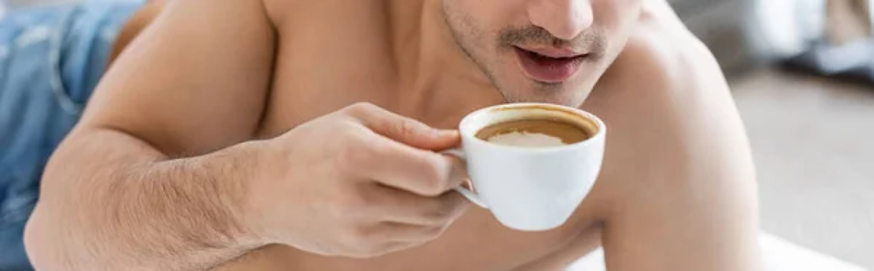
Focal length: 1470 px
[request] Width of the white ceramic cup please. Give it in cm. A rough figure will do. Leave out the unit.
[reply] 8
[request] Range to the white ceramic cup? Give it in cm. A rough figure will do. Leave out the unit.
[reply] 89
